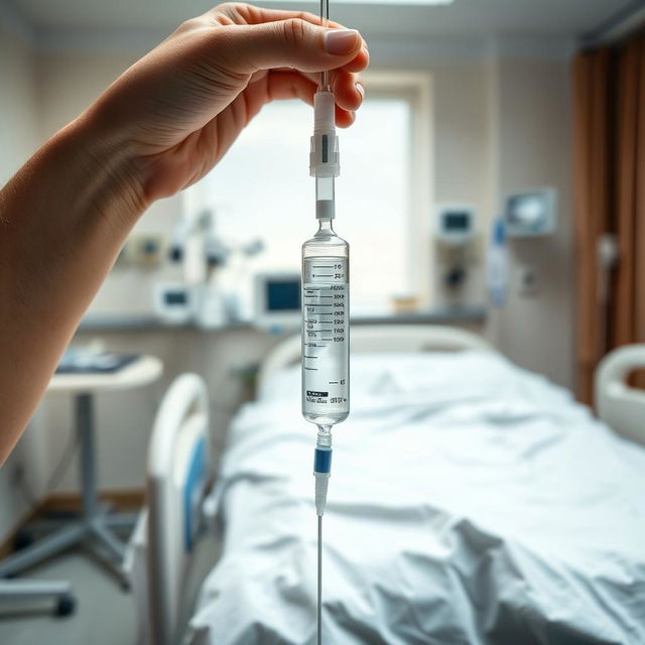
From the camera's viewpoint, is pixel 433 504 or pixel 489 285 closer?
pixel 433 504

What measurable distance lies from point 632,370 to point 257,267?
1901 millimetres

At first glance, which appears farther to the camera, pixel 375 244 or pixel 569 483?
pixel 375 244

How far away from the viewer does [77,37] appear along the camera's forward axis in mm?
2230

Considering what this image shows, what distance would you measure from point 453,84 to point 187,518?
8.35 ft

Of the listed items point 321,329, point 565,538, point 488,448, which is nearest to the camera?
point 321,329

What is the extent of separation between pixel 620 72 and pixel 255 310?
6.84 feet

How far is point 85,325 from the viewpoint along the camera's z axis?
2764 mm

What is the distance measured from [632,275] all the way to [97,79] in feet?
8.40

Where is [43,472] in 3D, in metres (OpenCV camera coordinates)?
(-1.38, 0.74, 2.79)

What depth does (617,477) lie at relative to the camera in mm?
1255

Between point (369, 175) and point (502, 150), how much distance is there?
69 cm

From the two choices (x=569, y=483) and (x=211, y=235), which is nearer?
(x=569, y=483)

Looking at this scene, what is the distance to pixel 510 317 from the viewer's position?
297 centimetres

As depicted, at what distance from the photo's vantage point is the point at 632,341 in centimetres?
269

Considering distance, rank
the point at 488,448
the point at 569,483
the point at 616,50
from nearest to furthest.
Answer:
the point at 569,483 < the point at 488,448 < the point at 616,50

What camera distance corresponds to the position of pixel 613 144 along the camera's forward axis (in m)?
2.80

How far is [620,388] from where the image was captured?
1.86 meters

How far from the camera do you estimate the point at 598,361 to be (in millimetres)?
2895

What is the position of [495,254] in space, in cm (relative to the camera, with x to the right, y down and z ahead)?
(88, -35, 288)

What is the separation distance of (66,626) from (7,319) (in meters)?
1.89

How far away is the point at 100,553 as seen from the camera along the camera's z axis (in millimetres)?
2438

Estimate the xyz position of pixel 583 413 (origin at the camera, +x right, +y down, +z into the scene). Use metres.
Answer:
(0.83, 0.29, 1.80)
